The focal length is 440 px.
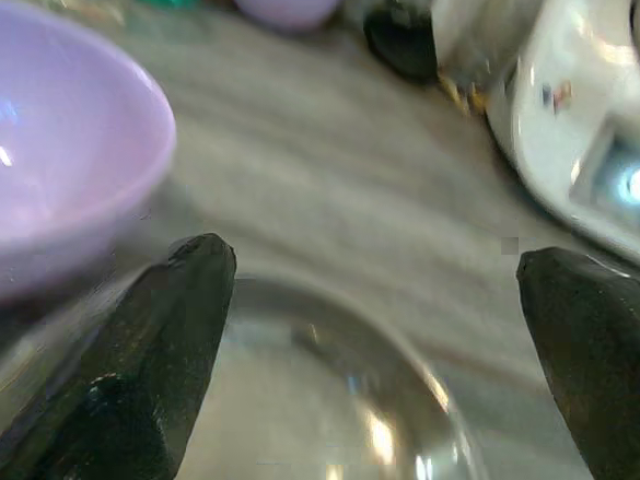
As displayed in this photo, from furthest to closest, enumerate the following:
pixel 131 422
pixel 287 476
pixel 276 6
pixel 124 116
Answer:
pixel 276 6 → pixel 124 116 → pixel 287 476 → pixel 131 422

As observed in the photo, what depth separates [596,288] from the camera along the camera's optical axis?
0.247ft

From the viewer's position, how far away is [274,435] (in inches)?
6.18

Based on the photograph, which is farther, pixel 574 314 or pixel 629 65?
pixel 629 65

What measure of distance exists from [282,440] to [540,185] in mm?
312

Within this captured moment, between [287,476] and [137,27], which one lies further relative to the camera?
[137,27]

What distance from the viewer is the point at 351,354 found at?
0.173 m

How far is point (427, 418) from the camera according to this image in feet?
0.536

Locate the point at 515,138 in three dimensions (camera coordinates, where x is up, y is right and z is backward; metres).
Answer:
(0.087, 0.166, -0.372)

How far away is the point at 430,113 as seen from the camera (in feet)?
1.549

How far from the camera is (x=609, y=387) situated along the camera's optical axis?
0.229 feet

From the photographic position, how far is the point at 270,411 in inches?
6.34

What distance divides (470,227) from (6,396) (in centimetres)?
29.3

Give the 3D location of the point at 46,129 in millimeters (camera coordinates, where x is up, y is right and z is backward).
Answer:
(48, -119, -191)

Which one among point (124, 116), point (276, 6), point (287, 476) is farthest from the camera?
point (276, 6)

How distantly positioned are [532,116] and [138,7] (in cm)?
34.3

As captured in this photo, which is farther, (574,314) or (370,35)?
(370,35)

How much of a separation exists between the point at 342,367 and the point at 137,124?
12.6cm

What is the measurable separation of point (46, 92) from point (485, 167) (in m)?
0.365

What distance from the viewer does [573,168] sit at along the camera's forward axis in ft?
1.208

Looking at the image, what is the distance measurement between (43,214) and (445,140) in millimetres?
357

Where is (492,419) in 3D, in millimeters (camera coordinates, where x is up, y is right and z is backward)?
(-83, 80, -205)

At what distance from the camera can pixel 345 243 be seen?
25.5cm
